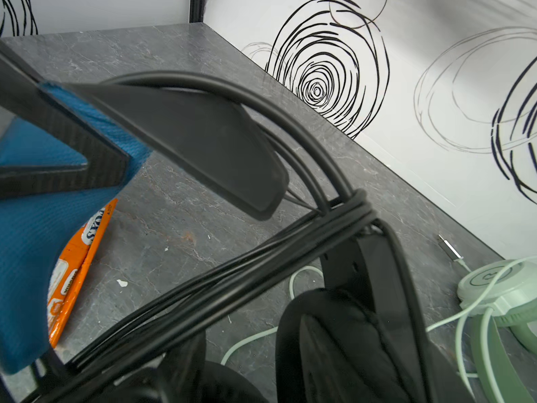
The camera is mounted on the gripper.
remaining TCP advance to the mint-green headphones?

13.9 centimetres

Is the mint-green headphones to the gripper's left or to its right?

Right

